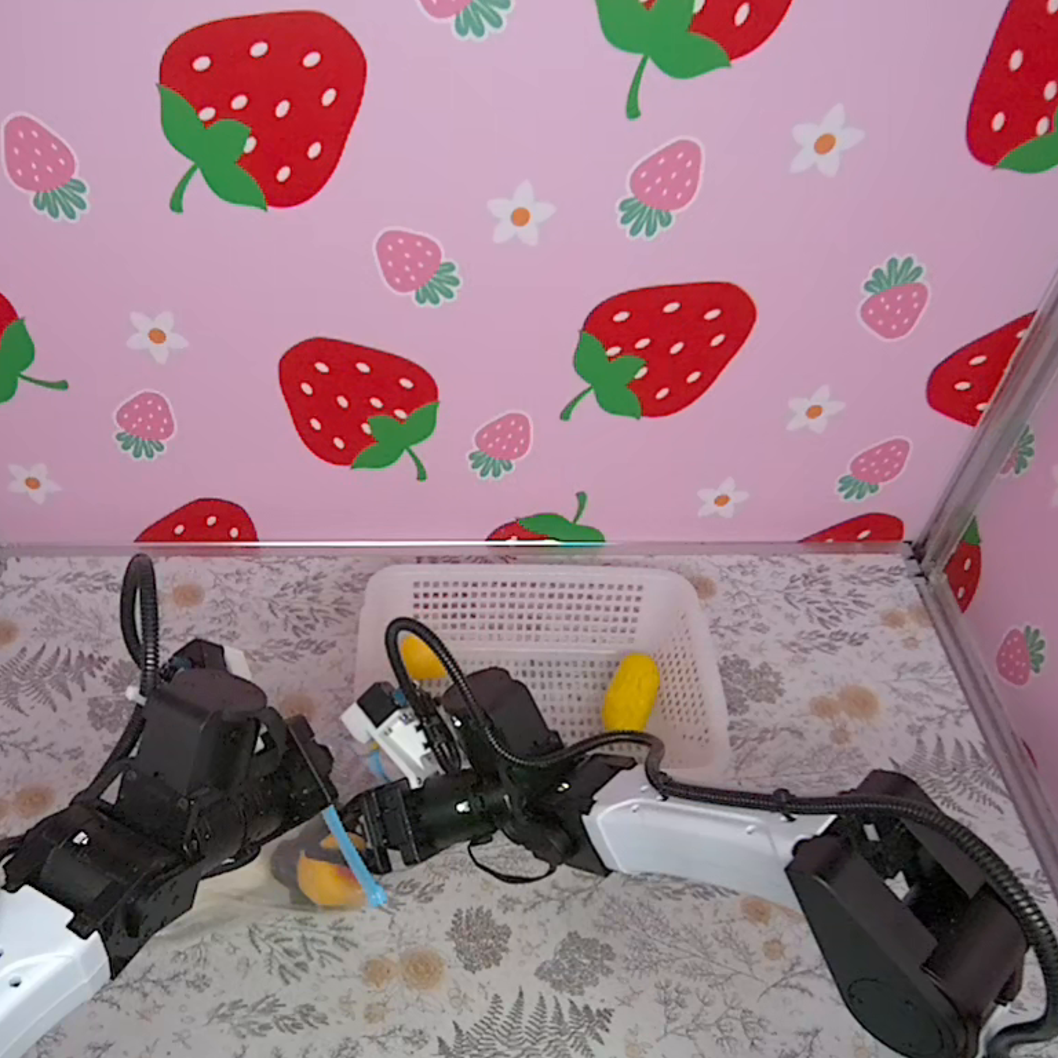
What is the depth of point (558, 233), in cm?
97.1
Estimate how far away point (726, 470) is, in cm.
119.5
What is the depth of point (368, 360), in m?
1.090
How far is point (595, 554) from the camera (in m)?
1.250
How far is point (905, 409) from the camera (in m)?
1.132
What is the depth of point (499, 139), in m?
0.905
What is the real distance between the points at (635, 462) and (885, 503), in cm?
32.9
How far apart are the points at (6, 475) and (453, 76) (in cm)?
67.3
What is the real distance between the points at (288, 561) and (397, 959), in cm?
52.5
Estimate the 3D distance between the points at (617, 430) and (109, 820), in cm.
79.8
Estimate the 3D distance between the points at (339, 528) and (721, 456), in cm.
46.7
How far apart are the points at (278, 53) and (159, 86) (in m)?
0.108
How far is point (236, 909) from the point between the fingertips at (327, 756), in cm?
23.7
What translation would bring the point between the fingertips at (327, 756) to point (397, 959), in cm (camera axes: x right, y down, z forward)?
5.4, 19.9, 13.5
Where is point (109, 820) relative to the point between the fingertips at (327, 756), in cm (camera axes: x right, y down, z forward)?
-10.4, 1.0, -22.5
